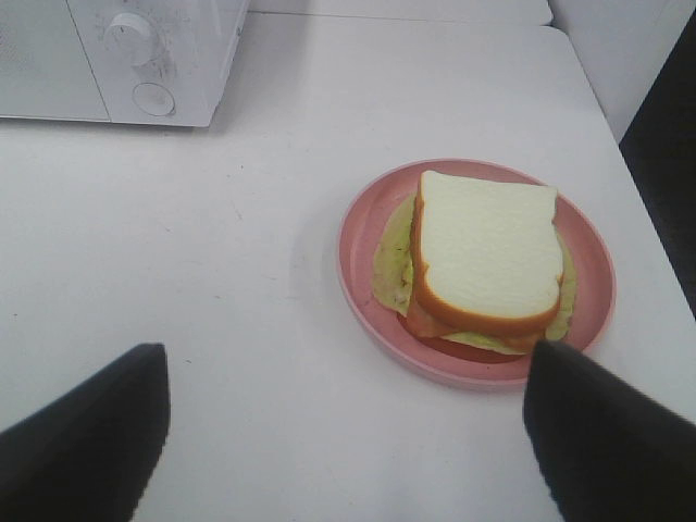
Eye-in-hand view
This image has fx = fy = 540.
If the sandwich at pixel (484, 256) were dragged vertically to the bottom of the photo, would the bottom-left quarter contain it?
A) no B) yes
A)

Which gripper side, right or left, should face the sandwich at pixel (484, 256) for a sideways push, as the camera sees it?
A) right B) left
A)

